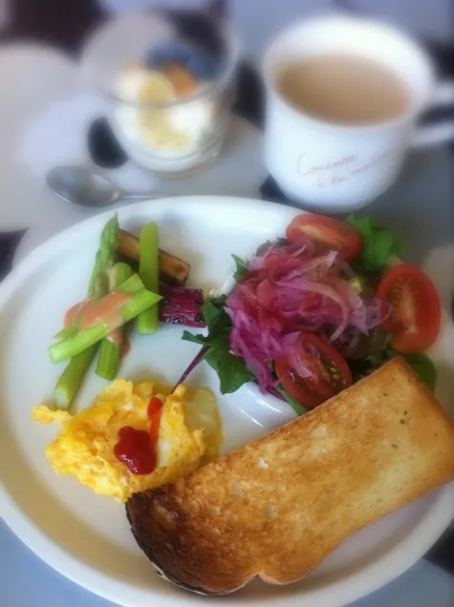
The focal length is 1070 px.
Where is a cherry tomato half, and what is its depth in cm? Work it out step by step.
Location: (410, 308)
Opposite edges: (401, 263), (420, 351)
Span in the image = sqrt((420 - 401)^2 + (351 - 263)^2) = 90 px
Actual span: about 4.4 cm
Distance = focal length * actual span / span in the image = 1070 * 4.4 / 90 = 52.3 cm
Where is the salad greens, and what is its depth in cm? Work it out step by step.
Location: (358, 283)
Opposite edges: (200, 352), (400, 255)
Span in the image = sqrt((400 - 200)^2 + (352 - 255)^2) = 222 px
Actual span: about 10.8 cm
Distance = focal length * actual span / span in the image = 1070 * 10.8 / 222 = 52.1 cm
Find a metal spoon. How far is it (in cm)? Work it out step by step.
Location: (89, 187)
Opposite edges: (47, 177), (160, 197)
Span in the image = sqrt((160 - 47)^2 + (197 - 177)^2) = 115 px
Actual span: about 6.2 cm
Distance = focal length * actual span / span in the image = 1070 * 6.2 / 115 = 57.7 cm
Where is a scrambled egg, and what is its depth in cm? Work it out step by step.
Location: (130, 409)
Opposite edges: (46, 450), (220, 425)
Span in the image = sqrt((220 - 46)^2 + (450 - 425)^2) = 176 px
Actual span: about 8.0 cm
Distance = focal length * actual span / span in the image = 1070 * 8.0 / 176 = 48.6 cm
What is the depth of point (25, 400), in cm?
50.8
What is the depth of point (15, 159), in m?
0.591
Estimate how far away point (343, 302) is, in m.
0.504
